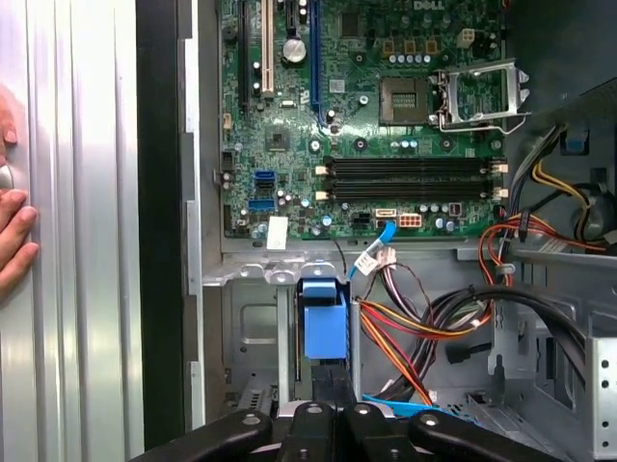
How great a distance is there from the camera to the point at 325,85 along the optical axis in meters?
0.329

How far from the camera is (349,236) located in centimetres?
33.2

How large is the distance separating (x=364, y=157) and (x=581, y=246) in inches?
7.18

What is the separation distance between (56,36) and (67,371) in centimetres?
30.7

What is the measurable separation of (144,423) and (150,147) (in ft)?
0.416

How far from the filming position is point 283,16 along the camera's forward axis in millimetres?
325

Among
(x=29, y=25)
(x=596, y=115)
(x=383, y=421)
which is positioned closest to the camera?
(x=383, y=421)

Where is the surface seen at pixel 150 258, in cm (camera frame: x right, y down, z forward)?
(-7.2, 1.0, 17.3)

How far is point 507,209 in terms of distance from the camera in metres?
0.329

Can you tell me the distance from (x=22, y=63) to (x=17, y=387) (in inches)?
11.69

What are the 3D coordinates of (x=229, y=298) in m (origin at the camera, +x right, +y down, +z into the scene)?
(-0.071, 0.057, 0.344)

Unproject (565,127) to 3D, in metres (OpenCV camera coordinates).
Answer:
(0.217, -0.092, 0.318)

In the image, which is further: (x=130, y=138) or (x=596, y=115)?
(x=130, y=138)

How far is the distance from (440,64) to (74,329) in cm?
40.5

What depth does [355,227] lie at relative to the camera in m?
0.329

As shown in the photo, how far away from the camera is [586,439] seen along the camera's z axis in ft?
0.630

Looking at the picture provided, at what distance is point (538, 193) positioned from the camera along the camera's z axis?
13.40 inches

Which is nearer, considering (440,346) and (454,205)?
(454,205)

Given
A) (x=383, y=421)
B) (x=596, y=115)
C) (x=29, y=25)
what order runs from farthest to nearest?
(x=29, y=25) → (x=596, y=115) → (x=383, y=421)

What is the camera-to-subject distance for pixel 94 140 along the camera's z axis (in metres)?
0.346

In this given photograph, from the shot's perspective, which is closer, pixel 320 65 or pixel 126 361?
pixel 320 65

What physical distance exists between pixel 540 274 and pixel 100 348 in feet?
1.245

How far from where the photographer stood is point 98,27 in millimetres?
343
